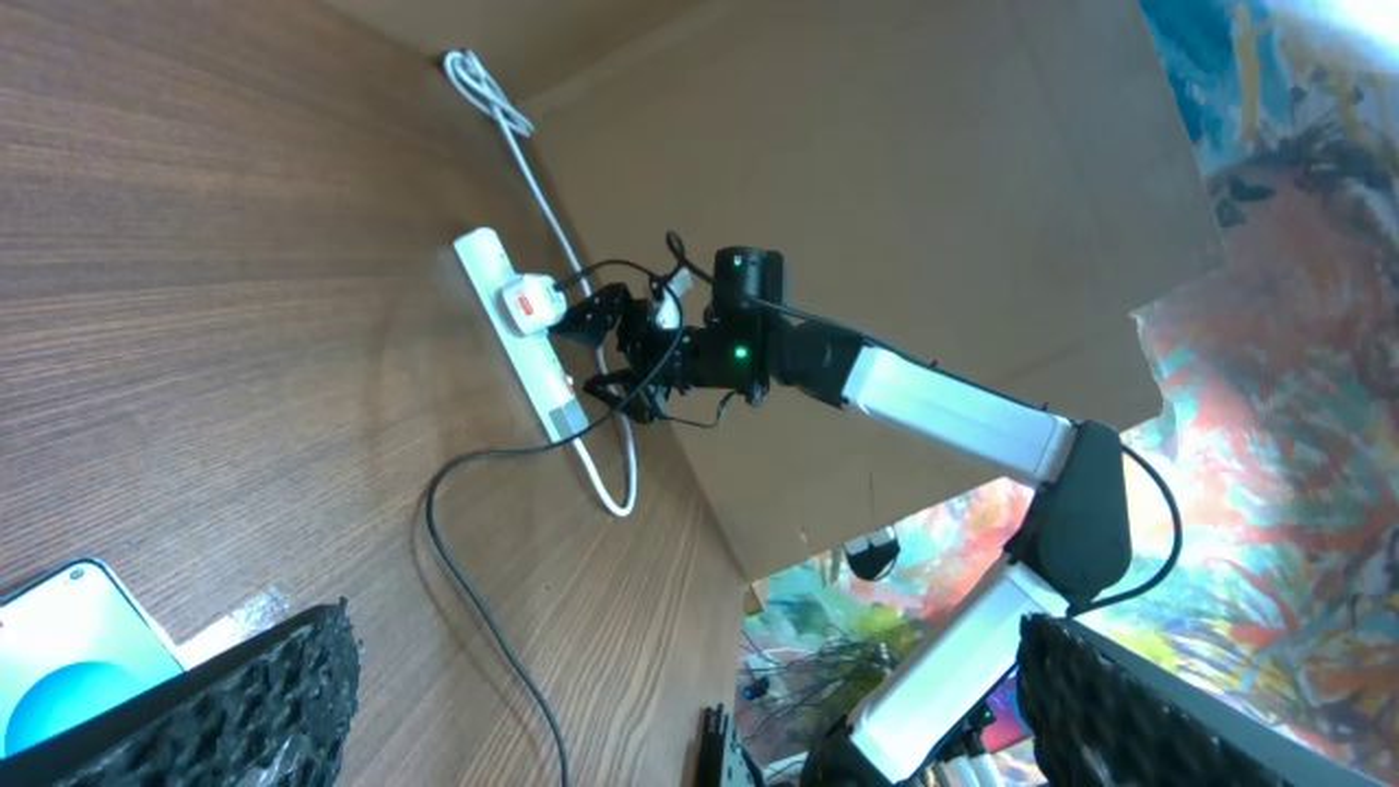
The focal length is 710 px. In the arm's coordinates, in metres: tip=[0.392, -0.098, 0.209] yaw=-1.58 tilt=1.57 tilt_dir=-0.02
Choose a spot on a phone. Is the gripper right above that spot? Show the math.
Phone: pixel (84, 648)
Spot straight below the gripper: below the image
Gap right in the image: about -0.006 m
Gap up in the image: about 0.093 m
Image right, in the arm's axes = (cos(yaw), sin(yaw)) = (cos(-1.58), sin(-1.58)) = (-0.009, -1.000)
Image up, in the arm's axes = (-sin(yaw), cos(yaw)) = (1.000, -0.009)
Move = gap right * image right + gap up * image up = -0.006 * (-0.009, -1.000) + 0.093 * (1.000, -0.009) = (0.093, 0.005) m
Target = tip + move = (0.392, -0.098) + (0.093, 0.005) = (0.485, -0.093) m
Distance to move = sqrt(0.093^2 + 0.005^2) = 0.093 m
Lined up (within 0.02 m)? 0.093 >= 0.02, so no
